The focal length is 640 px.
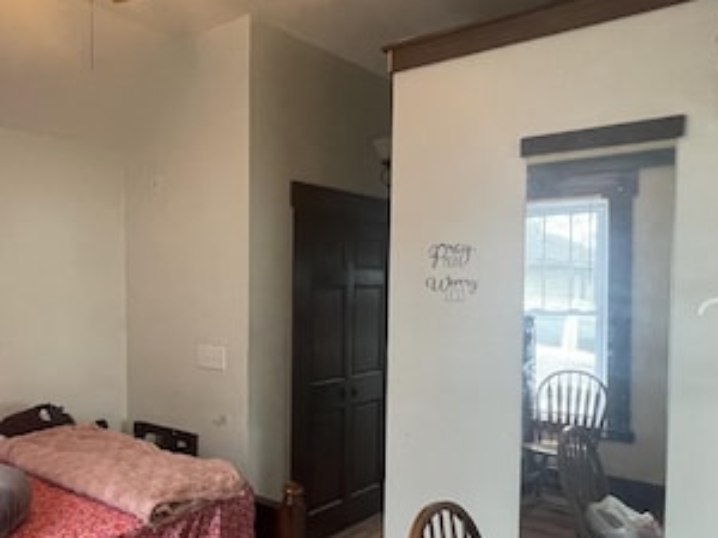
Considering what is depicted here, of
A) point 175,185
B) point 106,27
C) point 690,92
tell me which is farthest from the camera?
point 175,185

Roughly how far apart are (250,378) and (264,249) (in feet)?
2.24

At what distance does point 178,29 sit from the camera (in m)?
3.32

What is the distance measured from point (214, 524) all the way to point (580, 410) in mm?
1348

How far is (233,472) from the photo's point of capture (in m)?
2.45

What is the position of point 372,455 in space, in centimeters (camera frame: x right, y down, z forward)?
(5, 126, 430)

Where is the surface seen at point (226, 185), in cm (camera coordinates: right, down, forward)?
(-72, -43, 334)

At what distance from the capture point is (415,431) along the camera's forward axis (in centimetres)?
264

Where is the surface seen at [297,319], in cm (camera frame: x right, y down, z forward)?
(-37, 29, 361)

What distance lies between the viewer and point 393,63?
275 cm

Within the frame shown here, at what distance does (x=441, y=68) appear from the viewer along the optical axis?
104 inches

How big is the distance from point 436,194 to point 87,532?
5.83 ft

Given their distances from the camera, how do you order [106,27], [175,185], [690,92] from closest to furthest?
[690,92] → [106,27] → [175,185]

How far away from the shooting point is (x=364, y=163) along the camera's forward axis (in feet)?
13.9

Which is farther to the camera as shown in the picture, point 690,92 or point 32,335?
point 32,335

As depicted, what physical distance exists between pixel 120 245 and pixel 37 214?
0.58 metres

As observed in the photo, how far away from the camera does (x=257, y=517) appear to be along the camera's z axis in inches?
102

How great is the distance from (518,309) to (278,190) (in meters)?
1.54

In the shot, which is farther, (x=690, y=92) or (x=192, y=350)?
(x=192, y=350)

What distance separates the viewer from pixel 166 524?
2107mm

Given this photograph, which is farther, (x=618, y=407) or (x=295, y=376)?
(x=295, y=376)

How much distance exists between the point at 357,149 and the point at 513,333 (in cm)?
204

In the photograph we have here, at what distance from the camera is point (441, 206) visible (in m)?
2.62
